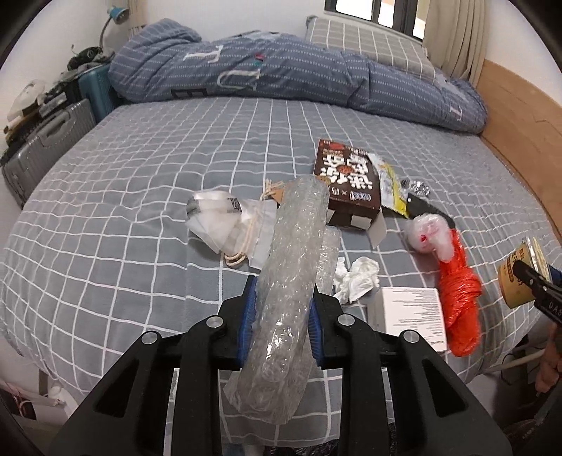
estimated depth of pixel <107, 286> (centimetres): 19.0
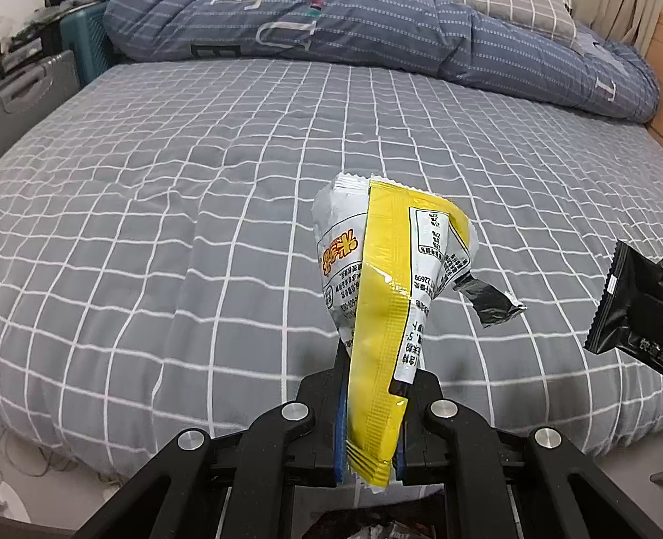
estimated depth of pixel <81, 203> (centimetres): 31.3
